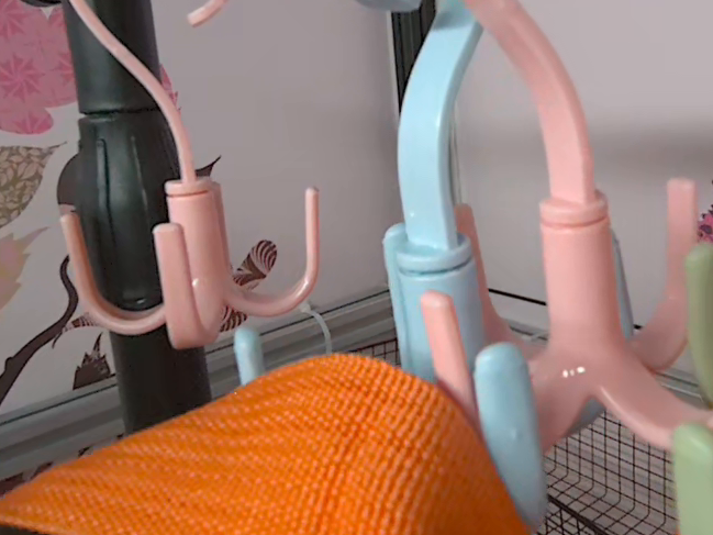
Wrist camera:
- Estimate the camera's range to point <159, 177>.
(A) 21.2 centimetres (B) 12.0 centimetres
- (A) 21.2 centimetres
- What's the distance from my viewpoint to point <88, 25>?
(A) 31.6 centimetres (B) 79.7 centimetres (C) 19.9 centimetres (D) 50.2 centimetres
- (C) 19.9 centimetres
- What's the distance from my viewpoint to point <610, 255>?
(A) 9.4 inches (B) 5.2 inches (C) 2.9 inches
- (B) 5.2 inches
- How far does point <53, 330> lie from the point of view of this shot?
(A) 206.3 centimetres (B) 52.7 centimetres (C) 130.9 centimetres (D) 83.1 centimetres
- (B) 52.7 centimetres
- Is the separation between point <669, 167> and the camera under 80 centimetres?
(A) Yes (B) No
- (A) Yes
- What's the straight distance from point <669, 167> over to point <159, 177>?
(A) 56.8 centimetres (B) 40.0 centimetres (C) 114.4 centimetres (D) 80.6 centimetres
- (B) 40.0 centimetres
